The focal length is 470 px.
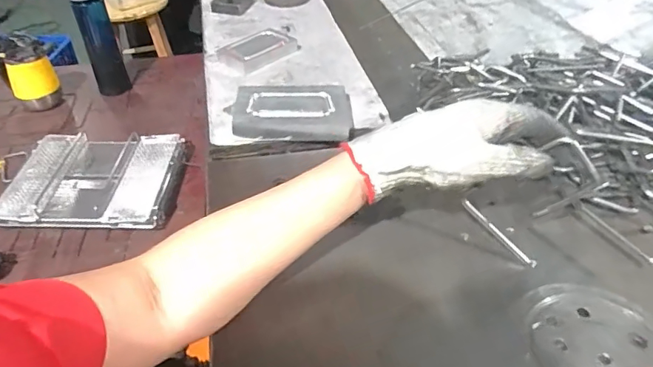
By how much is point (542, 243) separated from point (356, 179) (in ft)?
0.686

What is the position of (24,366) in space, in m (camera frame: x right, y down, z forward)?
(-0.168, 0.102, 0.246)

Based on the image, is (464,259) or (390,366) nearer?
(390,366)

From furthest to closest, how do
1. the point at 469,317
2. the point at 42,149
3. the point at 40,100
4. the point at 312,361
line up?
1. the point at 40,100
2. the point at 42,149
3. the point at 469,317
4. the point at 312,361

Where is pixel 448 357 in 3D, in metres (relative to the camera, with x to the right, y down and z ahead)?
(0.092, 0.134, 0.383)

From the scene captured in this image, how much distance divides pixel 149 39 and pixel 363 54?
1264mm

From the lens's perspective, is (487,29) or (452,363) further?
(487,29)

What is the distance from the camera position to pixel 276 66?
0.721 meters

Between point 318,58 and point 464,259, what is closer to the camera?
point 464,259

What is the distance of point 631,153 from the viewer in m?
0.553

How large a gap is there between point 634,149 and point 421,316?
0.324 meters

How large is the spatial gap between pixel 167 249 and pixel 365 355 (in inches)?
7.08

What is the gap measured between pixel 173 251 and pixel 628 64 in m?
0.584

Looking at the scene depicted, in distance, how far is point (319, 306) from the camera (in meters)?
0.406

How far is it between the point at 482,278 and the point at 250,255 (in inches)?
8.19

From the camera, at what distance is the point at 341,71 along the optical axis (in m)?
0.729

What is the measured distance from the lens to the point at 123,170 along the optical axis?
0.864 m

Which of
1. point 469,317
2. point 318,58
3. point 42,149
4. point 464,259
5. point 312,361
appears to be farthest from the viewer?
point 42,149

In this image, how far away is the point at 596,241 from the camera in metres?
0.472

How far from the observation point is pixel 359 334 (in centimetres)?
39.3

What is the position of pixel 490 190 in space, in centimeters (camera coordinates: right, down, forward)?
(17.0, 0.7, 52.3)

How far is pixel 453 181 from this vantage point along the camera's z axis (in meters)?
0.379

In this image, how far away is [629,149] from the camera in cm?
55.1
